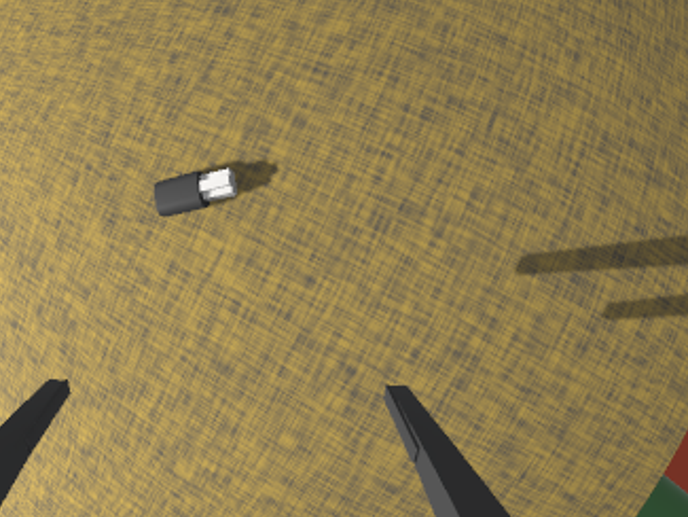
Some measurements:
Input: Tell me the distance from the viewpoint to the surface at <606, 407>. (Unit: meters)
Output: The camera is 0.18 m from the surface at <606, 407>.
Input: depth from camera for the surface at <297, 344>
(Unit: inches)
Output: Roughly 8 in.
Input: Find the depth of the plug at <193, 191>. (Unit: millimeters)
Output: Maybe 196 mm.
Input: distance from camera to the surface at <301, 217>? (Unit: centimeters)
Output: Close to 20 cm.
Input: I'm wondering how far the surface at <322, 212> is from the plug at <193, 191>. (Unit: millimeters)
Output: approx 60 mm
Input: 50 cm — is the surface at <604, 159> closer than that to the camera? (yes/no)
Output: Yes
